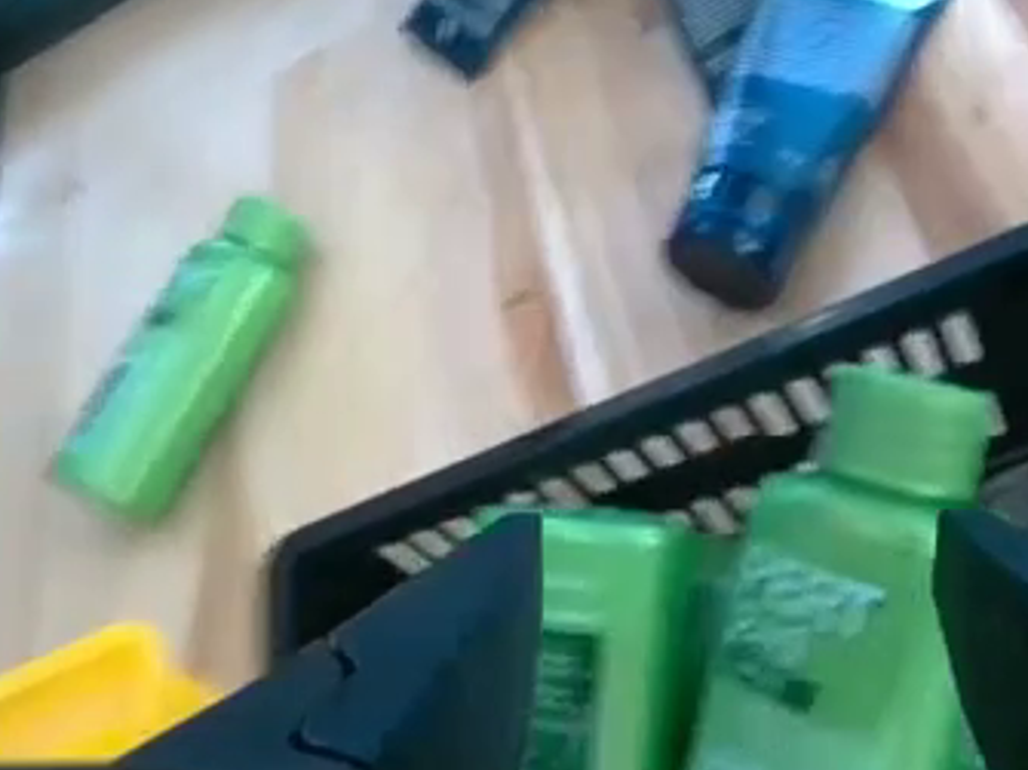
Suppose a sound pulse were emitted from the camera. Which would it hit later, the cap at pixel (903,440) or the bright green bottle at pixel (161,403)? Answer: The bright green bottle
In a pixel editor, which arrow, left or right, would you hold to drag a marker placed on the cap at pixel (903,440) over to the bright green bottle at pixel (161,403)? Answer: Left
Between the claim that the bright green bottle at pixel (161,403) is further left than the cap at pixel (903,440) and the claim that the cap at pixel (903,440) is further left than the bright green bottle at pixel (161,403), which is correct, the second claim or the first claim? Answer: The first claim
